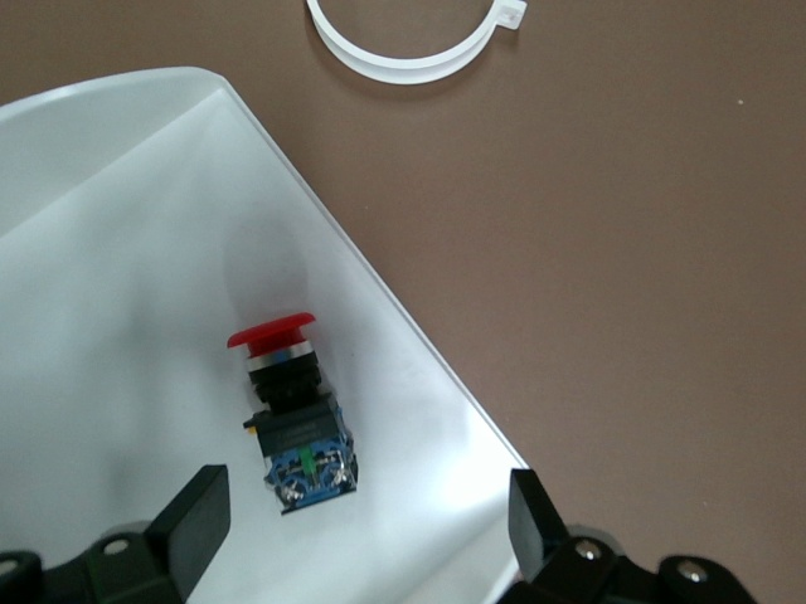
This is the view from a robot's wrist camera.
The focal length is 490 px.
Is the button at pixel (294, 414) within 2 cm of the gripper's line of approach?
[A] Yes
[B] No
[B] No

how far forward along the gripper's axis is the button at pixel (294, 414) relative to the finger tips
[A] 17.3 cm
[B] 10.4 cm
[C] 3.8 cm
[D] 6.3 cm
[C] 3.8 cm

